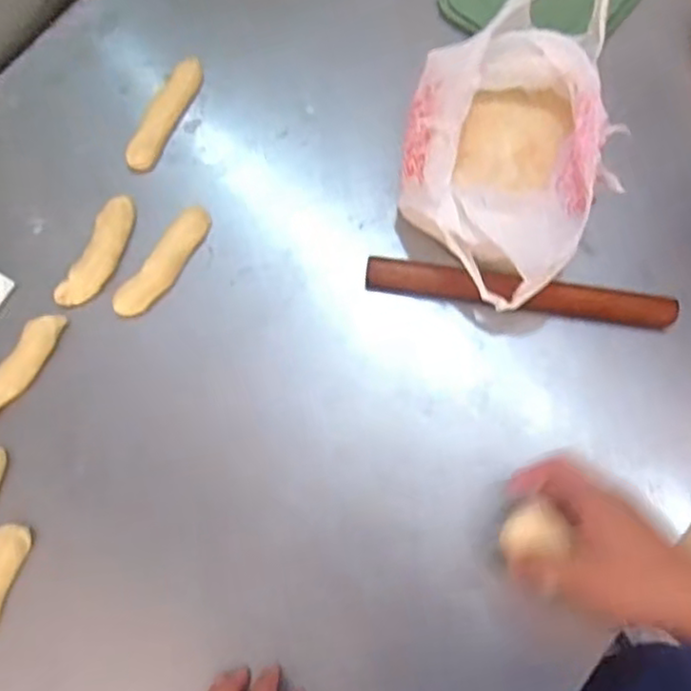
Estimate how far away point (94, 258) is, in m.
0.64
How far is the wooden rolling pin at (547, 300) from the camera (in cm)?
62.3
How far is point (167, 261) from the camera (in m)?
0.63
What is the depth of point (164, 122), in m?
0.67
